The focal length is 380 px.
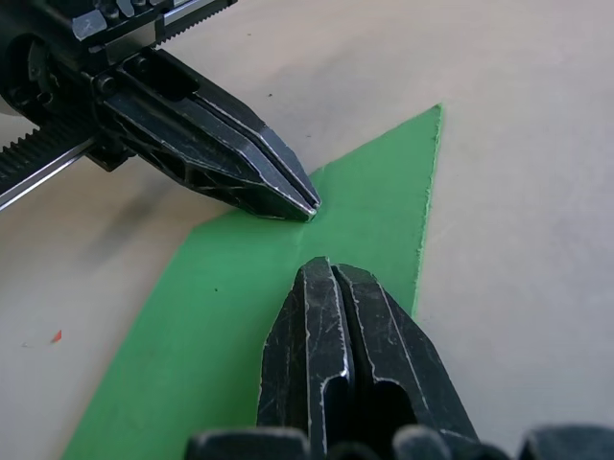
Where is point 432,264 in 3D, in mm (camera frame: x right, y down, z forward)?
(33, 10, 100)

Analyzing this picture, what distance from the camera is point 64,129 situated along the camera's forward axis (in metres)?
0.122

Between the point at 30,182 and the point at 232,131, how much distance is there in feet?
0.212

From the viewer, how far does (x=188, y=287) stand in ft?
0.394

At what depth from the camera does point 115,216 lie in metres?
0.150

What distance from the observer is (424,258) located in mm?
102

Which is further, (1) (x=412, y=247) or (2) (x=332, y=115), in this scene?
(2) (x=332, y=115)

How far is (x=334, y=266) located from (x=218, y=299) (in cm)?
4.2

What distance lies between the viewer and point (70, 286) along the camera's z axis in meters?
0.135

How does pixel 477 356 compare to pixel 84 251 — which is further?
pixel 84 251

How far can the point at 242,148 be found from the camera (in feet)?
0.371

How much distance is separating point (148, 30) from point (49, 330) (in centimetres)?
10.2

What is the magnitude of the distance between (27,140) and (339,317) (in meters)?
0.116

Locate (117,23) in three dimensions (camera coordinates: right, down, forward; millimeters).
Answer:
(-51, -55, 100)

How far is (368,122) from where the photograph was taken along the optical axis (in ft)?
0.469

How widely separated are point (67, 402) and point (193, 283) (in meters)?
0.047

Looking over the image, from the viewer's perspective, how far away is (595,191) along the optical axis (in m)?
0.100

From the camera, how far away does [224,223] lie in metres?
0.133

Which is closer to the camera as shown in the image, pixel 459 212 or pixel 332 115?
pixel 459 212

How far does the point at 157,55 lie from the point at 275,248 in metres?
0.071

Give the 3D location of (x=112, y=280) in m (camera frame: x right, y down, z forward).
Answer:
(-0.069, 0.019, 0.133)
